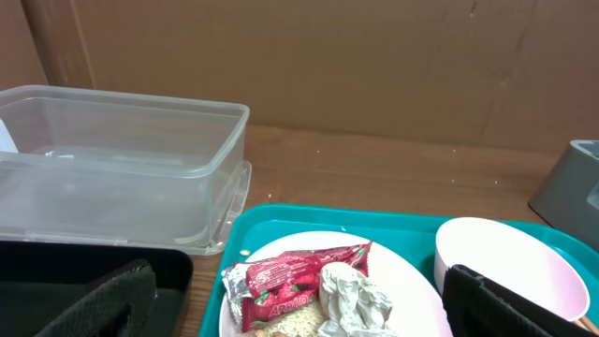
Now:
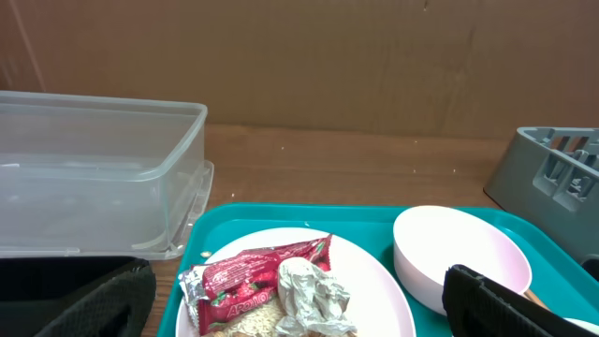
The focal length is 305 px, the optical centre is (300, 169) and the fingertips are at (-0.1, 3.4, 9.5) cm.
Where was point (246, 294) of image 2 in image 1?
[287, 295]
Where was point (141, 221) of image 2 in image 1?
[186, 216]
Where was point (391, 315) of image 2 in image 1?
[433, 328]
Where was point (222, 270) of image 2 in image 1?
[265, 269]
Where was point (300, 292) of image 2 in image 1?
[344, 297]
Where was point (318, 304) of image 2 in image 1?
[360, 311]
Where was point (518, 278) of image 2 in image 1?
[573, 303]
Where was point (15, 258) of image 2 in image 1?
[69, 244]
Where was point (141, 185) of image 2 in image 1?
[188, 182]
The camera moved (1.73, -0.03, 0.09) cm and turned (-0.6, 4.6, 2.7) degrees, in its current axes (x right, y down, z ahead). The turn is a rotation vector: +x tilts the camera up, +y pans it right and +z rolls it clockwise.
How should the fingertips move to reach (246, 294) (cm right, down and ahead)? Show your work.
In image 1: (287, 295)
Lens distortion: small
With the camera's turn undone = (287, 295) rotated by (0.6, -4.6, -2.7) degrees = (268, 293)
Disparity in x = 268 - 246 = 22 px
Pixels from centre = 268 - 300 = -32 px
Depth = (focal length * move right - pixels from centre * move ahead) / disparity = (305 * 1.73 - (-32) * 0.09) / 22 = (527.65 - (-2.88)) / 22 = 530.53 / 22 = 24.1 cm
Right of the camera = (x - centre x) * depth / focal length = (246 - 300) * 24.1 / 305 = -4.3 cm
Down from the camera = (y - centre y) * depth / focal length = (294 - 169) * 24.1 / 305 = 9.9 cm
From the fingertips = (right, down, depth) - fingertips = (-4.3, 9.9, 24.1) - (-0.1, 3.4, 9.5) = (-4.2, 6.5, 14.6) cm
Between the fingers? no
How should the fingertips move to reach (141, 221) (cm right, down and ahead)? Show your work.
In image 1: (186, 216)
Lens distortion: small
With the camera's turn undone = (186, 216) rotated by (0.6, -4.6, -2.7) degrees = (160, 220)
Disparity in x = 160 - 141 = 19 px
Pixels from centre = 160 - 300 = -140 px
Depth = (focal length * move right - pixels from centre * move ahead) / disparity = (305 * 1.73 - (-140) * 0.09) / 19 = (527.65 - (-12.6)) / 19 = 540.25 / 19 = 28.4 cm
Right of the camera = (x - centre x) * depth / focal length = (141 - 300) * 28.4 / 305 = -14.8 cm
Down from the camera = (y - centre y) * depth / focal length = (221 - 169) * 28.4 / 305 = 4.8 cm
From the fingertips = (right, down, depth) - fingertips = (-14.8, 4.8, 28.4) - (-0.1, 3.4, 9.5) = (-14.7, 1.4, 18.9) cm
Between the fingers? no
